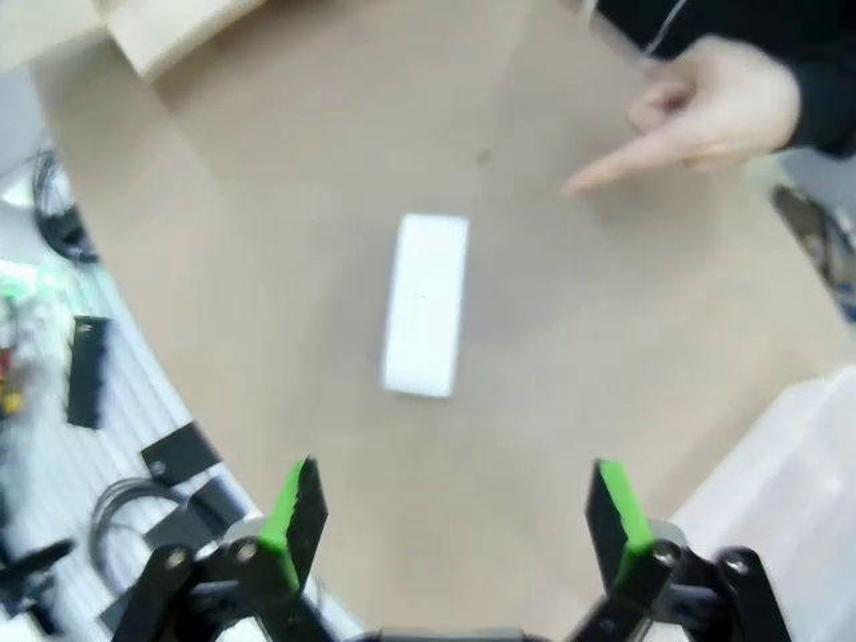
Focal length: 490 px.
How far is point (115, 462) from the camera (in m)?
0.534
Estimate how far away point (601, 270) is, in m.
0.417
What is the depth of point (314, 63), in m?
0.444
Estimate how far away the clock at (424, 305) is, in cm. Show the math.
Actual size: about 13.1 cm
Edge pixels: (416, 394), (433, 215)
Size in the image = sqrt((433 - 416)^2 + (394 - 215)^2) = 180 px
Distance = focal length * actual size / size in the image = 490 * 13.1 / 180 = 35.7 cm
